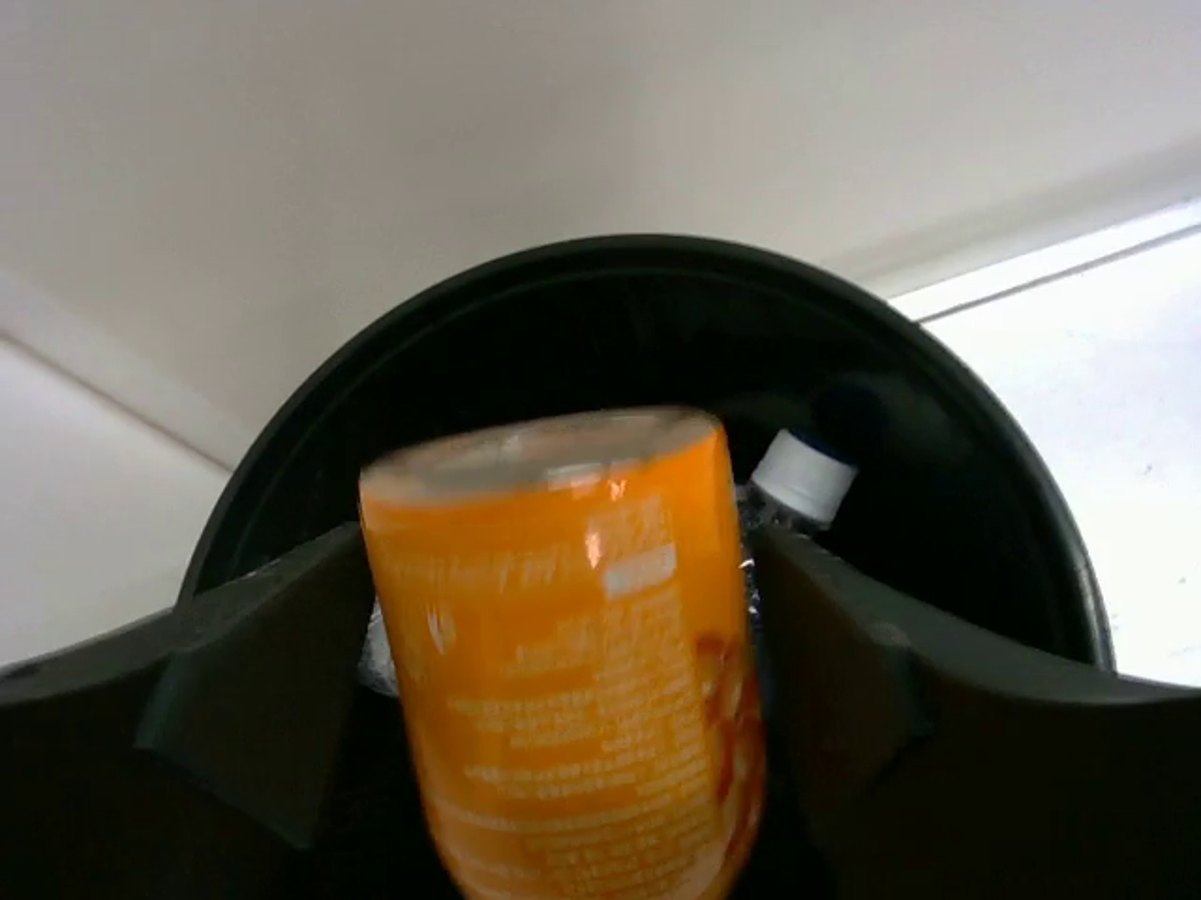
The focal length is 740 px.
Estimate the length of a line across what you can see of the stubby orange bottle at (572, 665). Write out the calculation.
True size ≈ 5.9 cm
Endpoints: (399, 686), (751, 644)
Size in pixels = √((751 − 399)² + (686 − 644)²) = 354 px
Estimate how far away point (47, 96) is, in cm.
27.0
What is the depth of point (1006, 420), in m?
0.173
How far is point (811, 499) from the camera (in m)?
0.242
